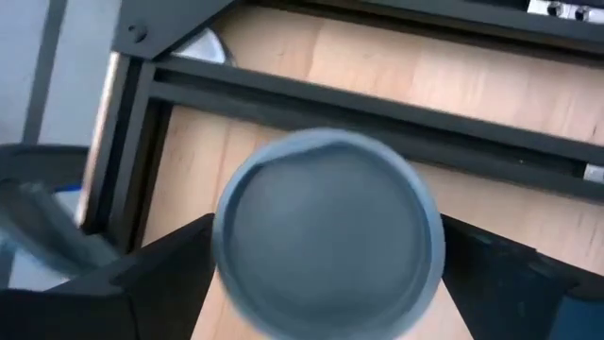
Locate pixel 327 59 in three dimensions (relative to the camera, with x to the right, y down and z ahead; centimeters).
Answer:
(1.3, -5.5, 15.1)

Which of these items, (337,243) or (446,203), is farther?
(446,203)

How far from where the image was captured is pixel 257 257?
0.333ft

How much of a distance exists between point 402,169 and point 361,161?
0.50 inches

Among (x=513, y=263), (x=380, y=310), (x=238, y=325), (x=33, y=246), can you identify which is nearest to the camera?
(x=513, y=263)

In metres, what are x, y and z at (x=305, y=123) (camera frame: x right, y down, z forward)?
(0.002, -0.022, 0.142)

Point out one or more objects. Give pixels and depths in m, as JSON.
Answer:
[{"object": "can", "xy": [328, 229], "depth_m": 0.100}]

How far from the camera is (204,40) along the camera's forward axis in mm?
147

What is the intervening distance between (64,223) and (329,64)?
14.5 cm

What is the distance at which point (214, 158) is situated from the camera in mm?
166

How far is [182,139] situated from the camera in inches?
6.61

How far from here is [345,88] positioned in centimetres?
15.0

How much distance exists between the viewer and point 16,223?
0.433 feet

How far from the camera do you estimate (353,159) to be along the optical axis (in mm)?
99

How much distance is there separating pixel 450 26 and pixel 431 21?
14 mm

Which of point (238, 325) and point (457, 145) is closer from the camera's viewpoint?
point (457, 145)

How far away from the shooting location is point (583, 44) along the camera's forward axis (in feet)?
0.402

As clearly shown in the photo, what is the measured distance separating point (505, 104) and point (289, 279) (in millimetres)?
123
